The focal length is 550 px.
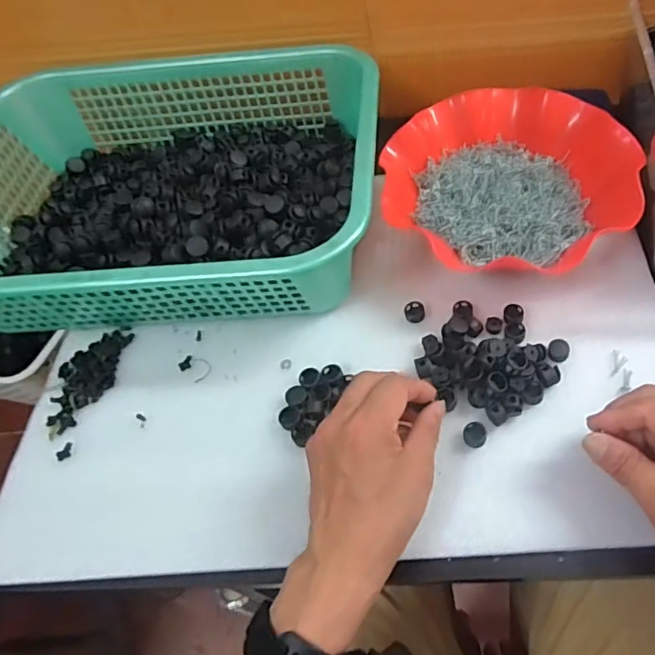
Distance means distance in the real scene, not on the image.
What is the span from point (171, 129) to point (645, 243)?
20.32 inches

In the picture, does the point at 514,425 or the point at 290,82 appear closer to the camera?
the point at 514,425

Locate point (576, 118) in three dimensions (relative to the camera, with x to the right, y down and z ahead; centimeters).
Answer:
(24.2, -20.4, 48.4)

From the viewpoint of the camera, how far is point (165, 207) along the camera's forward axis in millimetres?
516

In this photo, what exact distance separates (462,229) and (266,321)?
19.0 centimetres

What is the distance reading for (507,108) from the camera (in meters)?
0.51

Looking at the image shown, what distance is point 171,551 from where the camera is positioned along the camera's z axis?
0.42 metres

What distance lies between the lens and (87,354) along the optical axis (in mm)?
515

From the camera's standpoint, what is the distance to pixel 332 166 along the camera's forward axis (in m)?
0.54

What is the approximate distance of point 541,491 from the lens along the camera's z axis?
0.36 m

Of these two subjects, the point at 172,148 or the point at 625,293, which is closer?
the point at 625,293

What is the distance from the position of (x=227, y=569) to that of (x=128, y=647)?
869 mm

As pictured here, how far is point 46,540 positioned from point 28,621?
0.86 m

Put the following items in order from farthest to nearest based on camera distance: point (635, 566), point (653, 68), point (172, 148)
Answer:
point (172, 148) → point (653, 68) → point (635, 566)

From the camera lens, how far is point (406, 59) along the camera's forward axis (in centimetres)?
59.1

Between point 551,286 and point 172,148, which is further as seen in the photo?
point 172,148

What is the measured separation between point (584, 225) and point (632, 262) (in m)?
0.05

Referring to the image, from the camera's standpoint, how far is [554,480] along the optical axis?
36.3 centimetres

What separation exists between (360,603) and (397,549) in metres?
0.04

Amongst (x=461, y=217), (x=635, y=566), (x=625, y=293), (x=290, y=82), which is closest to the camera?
(x=635, y=566)

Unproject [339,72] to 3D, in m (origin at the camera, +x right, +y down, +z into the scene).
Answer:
(0.017, -0.260, 0.554)

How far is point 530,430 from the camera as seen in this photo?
387 millimetres

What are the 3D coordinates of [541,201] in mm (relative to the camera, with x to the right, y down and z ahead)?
(196, -116, 465)
